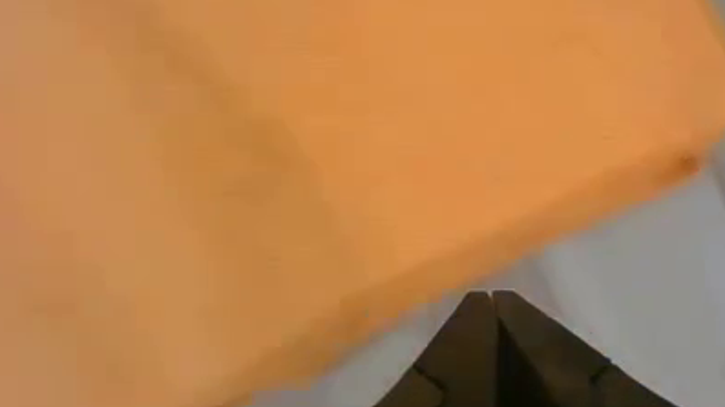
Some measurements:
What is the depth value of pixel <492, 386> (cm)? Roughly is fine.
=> 7 cm from the camera.
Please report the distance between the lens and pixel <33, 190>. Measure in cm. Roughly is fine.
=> 17 cm or so.
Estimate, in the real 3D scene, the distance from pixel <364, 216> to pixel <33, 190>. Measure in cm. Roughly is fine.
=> About 9 cm apart.
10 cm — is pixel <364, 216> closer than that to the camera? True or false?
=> False.
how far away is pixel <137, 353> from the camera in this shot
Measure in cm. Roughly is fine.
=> Roughly 18 cm from the viewpoint.
